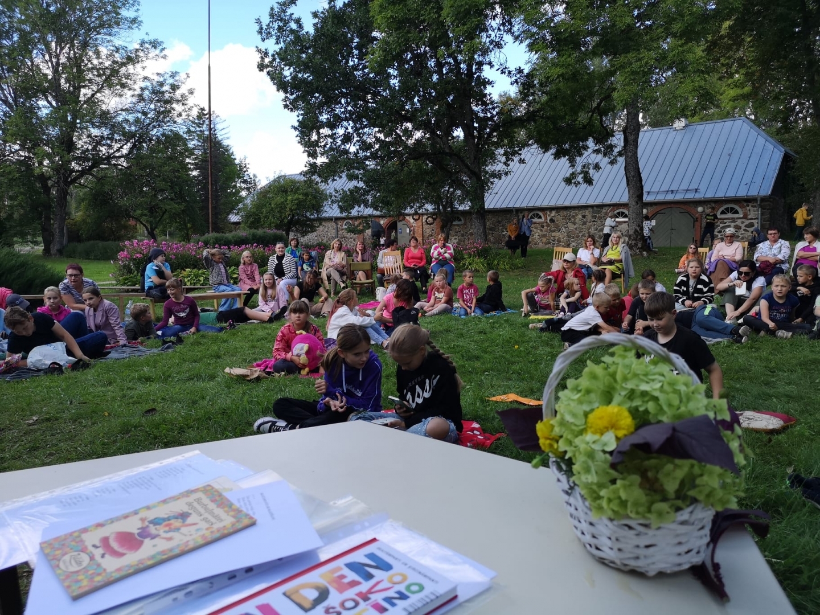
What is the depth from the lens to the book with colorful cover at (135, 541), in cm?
103.5
